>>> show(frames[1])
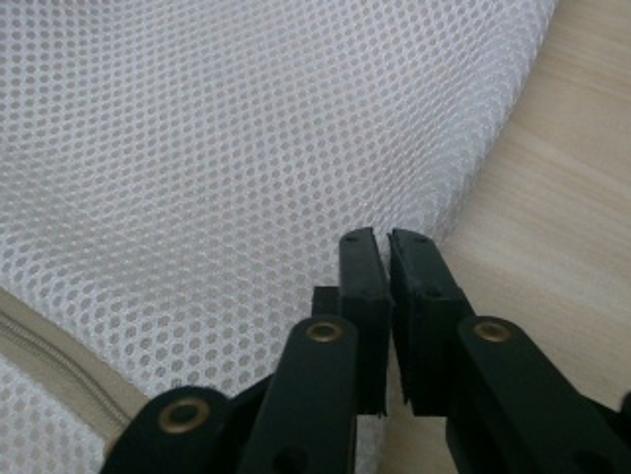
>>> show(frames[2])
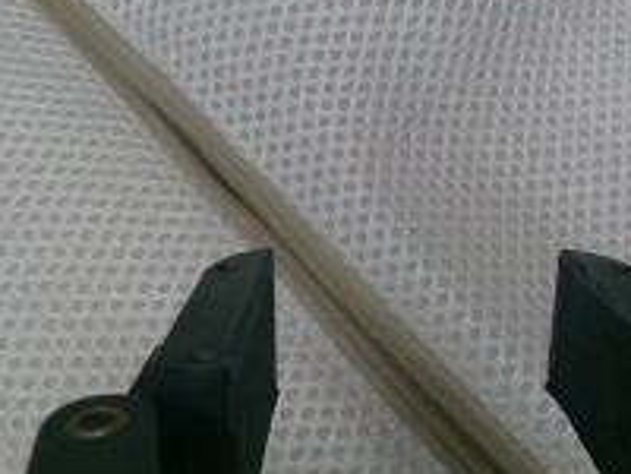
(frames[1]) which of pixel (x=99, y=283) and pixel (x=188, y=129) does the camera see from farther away Pixel (x=188, y=129)
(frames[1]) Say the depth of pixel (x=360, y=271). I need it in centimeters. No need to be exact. 9 cm
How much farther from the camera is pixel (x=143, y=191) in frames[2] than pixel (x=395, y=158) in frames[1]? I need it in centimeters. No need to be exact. 3 cm
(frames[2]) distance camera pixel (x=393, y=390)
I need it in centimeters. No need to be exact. 15 cm
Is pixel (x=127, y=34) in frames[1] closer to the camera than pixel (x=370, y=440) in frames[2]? No
